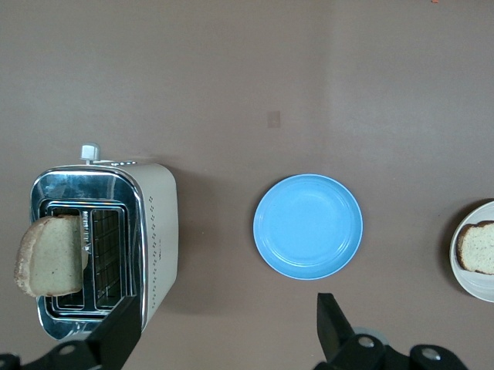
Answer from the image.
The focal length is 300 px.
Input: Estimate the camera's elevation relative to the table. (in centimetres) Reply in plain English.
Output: The camera is 55.6 centimetres above the table.
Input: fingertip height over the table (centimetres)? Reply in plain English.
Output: To bring its tips level with the table, the hand must descend 40.1 centimetres.
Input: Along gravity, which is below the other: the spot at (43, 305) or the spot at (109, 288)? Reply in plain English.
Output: Of the spot at (43, 305) and the spot at (109, 288), the spot at (109, 288) is lower.
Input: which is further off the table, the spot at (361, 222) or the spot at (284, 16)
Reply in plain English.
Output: Of the spot at (361, 222) and the spot at (284, 16), the spot at (361, 222) is higher.
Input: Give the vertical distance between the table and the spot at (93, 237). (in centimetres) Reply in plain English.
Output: The spot at (93, 237) is 18.0 centimetres above the table.
